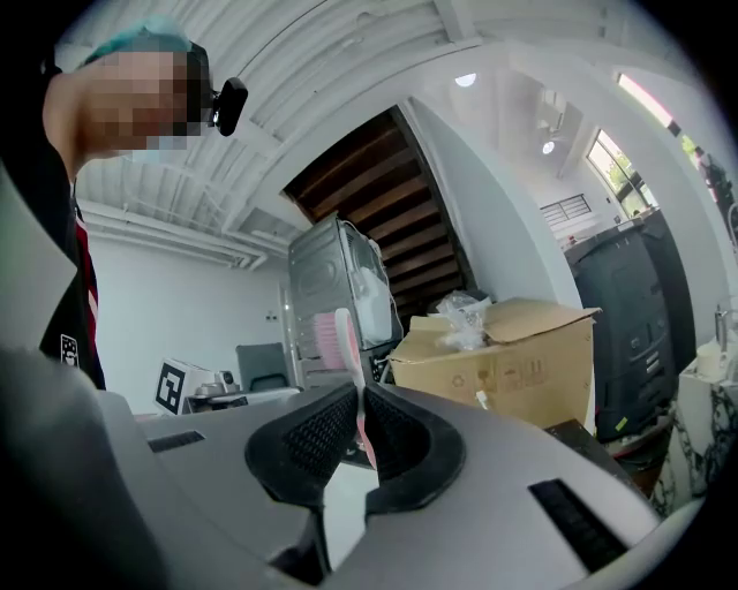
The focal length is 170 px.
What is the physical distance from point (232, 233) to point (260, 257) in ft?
1.839

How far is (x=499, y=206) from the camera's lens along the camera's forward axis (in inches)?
25.00

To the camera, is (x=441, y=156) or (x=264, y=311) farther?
(x=264, y=311)

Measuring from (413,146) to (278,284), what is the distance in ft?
8.566

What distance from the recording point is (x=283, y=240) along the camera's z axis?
2030mm

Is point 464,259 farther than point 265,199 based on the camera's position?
Yes

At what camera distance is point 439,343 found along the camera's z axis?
1.614 feet

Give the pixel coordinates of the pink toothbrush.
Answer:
[343, 346]

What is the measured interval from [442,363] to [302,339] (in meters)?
0.877

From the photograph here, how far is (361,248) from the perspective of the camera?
1139 millimetres

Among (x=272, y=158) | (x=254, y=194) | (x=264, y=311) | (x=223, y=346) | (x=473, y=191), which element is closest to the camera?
(x=473, y=191)

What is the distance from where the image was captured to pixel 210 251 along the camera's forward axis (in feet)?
5.804

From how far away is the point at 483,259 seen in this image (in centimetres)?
134.8

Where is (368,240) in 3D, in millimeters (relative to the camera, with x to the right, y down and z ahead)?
(1, -410, 1305)

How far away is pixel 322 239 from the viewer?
1.040 metres

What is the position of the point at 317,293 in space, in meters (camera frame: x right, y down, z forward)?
(-0.298, -0.001, 1.002)

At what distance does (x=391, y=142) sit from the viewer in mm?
1220

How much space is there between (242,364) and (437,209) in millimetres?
2688
